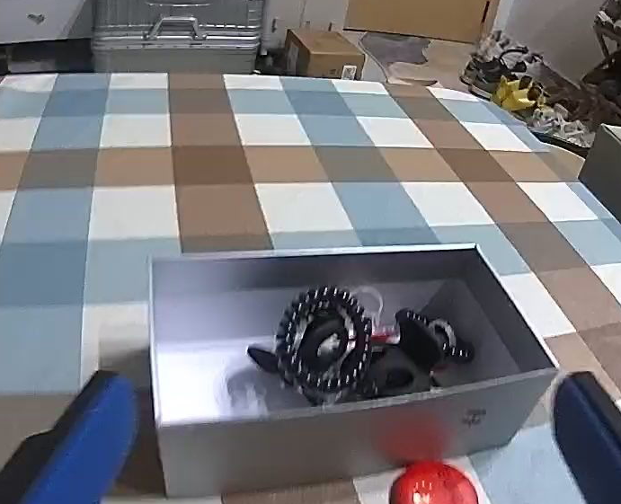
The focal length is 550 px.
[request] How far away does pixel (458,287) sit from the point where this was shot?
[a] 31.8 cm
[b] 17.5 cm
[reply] [a] 31.8 cm
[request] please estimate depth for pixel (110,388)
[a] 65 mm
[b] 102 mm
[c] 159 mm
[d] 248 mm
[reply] [b] 102 mm
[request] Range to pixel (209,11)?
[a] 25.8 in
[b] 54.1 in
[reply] [b] 54.1 in
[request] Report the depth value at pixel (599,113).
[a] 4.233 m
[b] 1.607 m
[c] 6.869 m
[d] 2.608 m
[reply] [b] 1.607 m
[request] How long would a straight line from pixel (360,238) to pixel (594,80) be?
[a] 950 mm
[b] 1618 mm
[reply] [b] 1618 mm
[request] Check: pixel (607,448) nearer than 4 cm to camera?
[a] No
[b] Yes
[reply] [a] No
